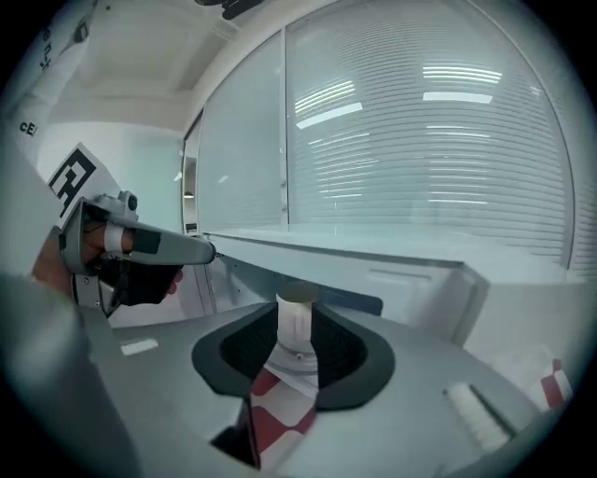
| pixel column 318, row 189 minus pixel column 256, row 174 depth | -19.2 cm |
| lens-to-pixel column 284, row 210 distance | 59.4 cm |
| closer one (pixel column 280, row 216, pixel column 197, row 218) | Pixel column 280, row 216 |
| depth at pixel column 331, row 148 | 44.9 cm |
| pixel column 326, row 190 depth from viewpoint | 48.0 cm |
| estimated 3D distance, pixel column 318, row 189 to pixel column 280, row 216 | 20.9 cm |
